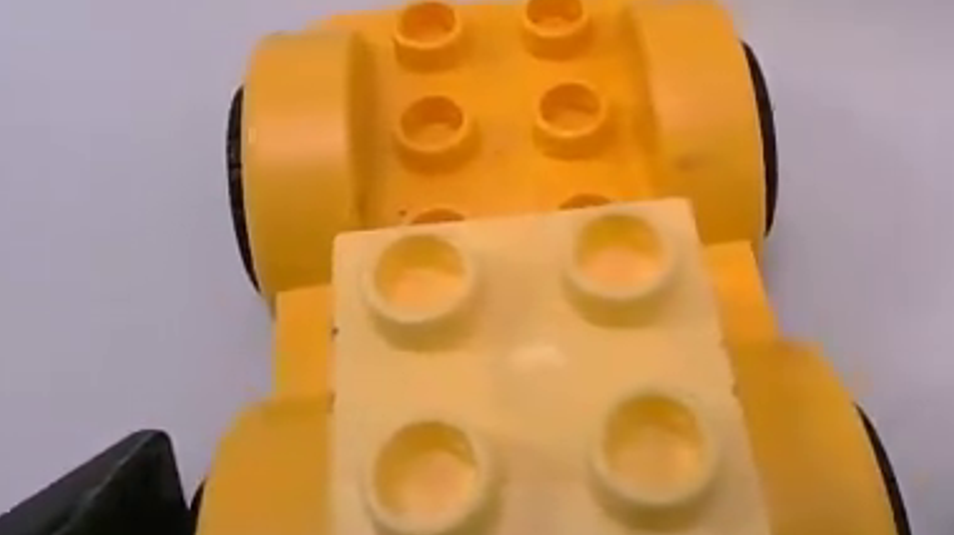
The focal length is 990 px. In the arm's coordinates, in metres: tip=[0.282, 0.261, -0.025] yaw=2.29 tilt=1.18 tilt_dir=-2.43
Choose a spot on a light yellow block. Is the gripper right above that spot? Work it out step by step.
Light yellow block: pixel (535, 486)
Where the gripper would land: (582, 483)
Error right in the picture ≈ -0.004 m
Error up in the picture ≈ -0.009 m
Picture right, in the arm's axes = (cos(yaw), sin(yaw)) = (cos(2.29), sin(2.29)) = (-0.659, 0.752)
Picture up, in the arm's axes = (-sin(yaw), cos(yaw)) = (-0.752, -0.659)
Move = error right × picture right + error up × picture up = -0.004 × (-0.659, 0.752) + (-0.009) × (-0.752, -0.659) = (0.009, 0.003) m
Goal = tip + move = (0.282, 0.261) + (0.009, 0.003) = (0.291, 0.264) m
Distance to move = √(0.009² + 0.003²) = 0.009 m
Lined up (within 0.02 m)? 0.009 < 0.02, so yes
